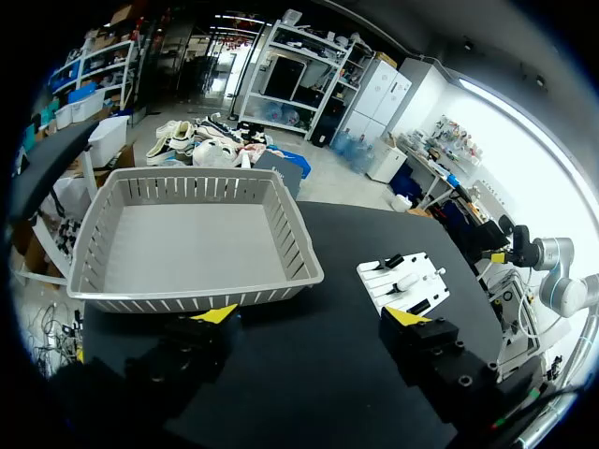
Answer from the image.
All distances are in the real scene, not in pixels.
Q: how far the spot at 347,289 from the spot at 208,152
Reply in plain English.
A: 72.4 cm
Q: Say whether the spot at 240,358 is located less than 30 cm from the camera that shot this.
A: yes
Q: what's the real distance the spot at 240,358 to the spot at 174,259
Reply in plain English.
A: Close to 17.8 cm.
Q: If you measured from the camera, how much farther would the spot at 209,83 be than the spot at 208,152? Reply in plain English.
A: Around 181.7 cm deeper.
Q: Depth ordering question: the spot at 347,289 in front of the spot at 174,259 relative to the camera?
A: no
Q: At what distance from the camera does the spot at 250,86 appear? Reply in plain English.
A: That's 208.3 cm.
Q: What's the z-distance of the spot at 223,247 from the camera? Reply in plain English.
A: About 30.5 cm from the camera.
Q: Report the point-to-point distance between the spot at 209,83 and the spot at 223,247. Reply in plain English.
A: Best guess: 401.7 cm.
